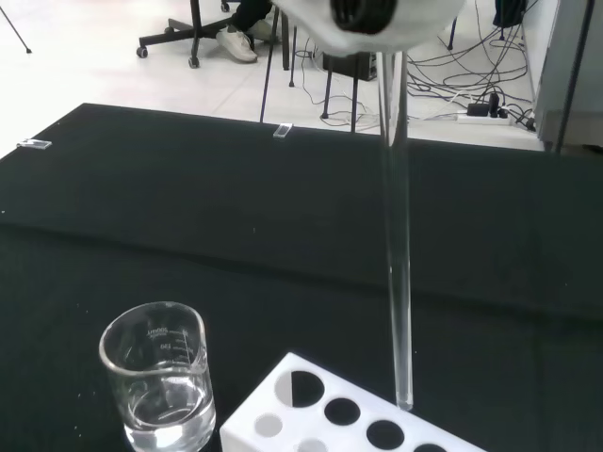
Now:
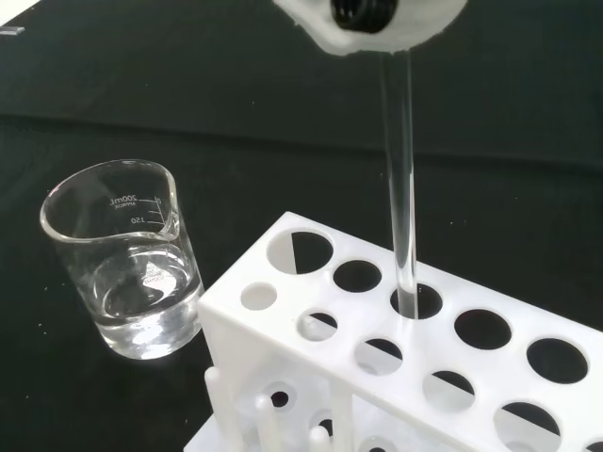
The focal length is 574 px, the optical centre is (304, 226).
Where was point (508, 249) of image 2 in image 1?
[459, 379]
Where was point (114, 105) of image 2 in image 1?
[134, 225]
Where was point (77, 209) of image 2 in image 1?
[123, 339]
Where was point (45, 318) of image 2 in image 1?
[79, 422]
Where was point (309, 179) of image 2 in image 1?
[300, 305]
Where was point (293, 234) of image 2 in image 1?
[292, 373]
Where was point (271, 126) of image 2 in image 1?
[269, 253]
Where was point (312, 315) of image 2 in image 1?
[308, 443]
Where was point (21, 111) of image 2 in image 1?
[52, 225]
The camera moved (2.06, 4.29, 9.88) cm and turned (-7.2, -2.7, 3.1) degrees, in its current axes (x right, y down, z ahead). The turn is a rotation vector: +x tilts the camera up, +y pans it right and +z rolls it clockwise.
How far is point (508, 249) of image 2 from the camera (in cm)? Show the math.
Same point in image 1: (459, 379)
Lens distortion: small
Corrected for the turn = (459, 379) rotated by (7.2, 2.7, -3.1) degrees = (490, 296)
Shift in y = 296 - 249 = 47 px
Pixels from centre = 296 - 226 = 70 px
Depth = (focal length · move down - pixels from centre · move ahead) / shift = (574 · 4.29 - 70 · 9.88) / 47 = (2462.46 - 691.6) / 47 = 1770.86 / 47 = 37.7 cm
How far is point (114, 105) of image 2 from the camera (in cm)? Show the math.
Same point in image 1: (134, 225)
Lens distortion: small
Corrected for the turn = (134, 225) rotated by (7.2, 2.7, -3.1) degrees = (160, 161)
Shift in y = 161 - 105 = 56 px
Pixels from centre = 161 - 226 = -65 px
Depth = (focal length · move down - pixels from centre · move ahead) / shift = (574 · 4.29 - (-65) · 9.88) / 56 = (2462.46 - (-642.2)) / 56 = 3104.66 / 56 = 55.4 cm
